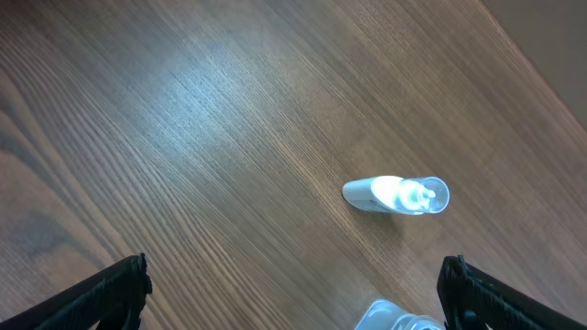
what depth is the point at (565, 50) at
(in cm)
46.9 centimeters.
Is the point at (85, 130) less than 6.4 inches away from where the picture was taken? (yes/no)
No.
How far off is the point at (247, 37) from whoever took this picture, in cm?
38.2 centimeters.
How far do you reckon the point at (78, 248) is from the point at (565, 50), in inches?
28.5 inches.
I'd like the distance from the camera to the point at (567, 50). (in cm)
46.9 centimeters.
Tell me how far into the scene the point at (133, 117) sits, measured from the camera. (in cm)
34.7 centimeters.
